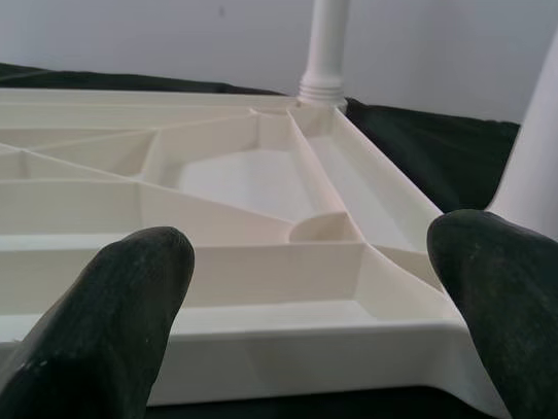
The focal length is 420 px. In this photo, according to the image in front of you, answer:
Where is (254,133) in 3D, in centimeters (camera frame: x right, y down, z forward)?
(-2.3, -7.1, 38.4)

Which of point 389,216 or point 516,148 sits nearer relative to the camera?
point 516,148

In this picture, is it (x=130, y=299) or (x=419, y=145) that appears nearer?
(x=130, y=299)

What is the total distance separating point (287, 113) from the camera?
40.6cm

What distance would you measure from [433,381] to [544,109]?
10.6cm

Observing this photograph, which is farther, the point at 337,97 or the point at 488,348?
the point at 337,97

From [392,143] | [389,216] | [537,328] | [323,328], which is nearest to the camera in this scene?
[537,328]

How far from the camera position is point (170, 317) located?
0.090 m

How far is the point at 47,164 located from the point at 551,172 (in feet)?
0.849

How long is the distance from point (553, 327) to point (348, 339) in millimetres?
91

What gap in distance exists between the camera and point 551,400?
6.2 centimetres

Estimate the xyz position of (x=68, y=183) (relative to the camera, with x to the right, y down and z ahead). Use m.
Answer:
(-0.112, -0.014, 0.218)

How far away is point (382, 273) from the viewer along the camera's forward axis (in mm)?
181

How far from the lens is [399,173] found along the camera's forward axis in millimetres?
269

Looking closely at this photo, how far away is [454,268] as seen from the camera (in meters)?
0.090

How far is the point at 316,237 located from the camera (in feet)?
0.680

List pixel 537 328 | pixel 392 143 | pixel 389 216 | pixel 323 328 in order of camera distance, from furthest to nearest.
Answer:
pixel 392 143 > pixel 389 216 > pixel 323 328 > pixel 537 328

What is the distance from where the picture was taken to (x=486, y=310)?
0.078 m

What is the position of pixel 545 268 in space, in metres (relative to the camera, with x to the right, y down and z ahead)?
(0.043, 0.009, 0.067)

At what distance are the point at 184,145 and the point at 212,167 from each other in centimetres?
2.8

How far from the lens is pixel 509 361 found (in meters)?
0.071

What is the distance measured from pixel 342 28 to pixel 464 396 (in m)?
0.374

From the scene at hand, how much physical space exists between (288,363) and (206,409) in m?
0.035
